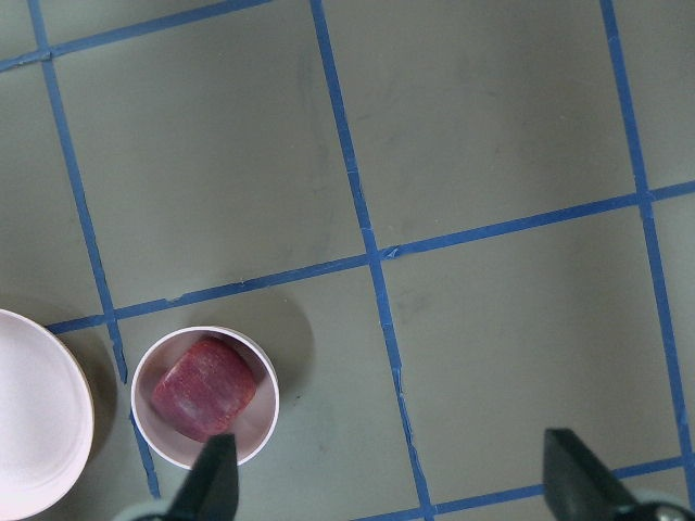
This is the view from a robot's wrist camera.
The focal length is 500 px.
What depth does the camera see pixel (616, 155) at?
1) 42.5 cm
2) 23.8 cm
1
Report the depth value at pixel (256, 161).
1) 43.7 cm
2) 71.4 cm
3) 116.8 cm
1
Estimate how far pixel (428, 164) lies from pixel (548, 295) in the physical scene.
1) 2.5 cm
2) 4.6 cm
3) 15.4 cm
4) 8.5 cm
3
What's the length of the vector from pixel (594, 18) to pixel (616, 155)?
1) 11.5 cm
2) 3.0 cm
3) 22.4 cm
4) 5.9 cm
1
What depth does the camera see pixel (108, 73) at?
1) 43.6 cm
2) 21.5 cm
1
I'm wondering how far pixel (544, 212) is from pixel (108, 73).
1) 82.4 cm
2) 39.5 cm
2
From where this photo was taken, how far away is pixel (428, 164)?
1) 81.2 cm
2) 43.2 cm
2
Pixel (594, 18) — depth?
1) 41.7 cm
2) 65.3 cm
1
